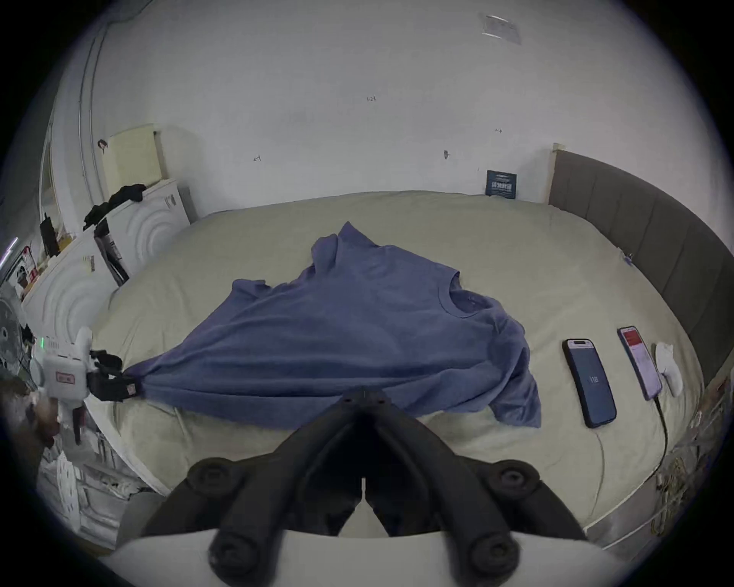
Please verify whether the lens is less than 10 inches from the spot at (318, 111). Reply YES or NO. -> NO
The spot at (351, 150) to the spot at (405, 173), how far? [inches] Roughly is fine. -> Looks like 11 inches.
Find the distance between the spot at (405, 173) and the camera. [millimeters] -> 936 millimeters from the camera.
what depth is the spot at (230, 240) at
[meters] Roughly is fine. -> I'd say 0.64 meters.
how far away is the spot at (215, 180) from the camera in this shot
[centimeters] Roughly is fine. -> Maybe 101 centimeters.
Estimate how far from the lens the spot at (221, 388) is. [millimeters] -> Depth: 220 millimeters.
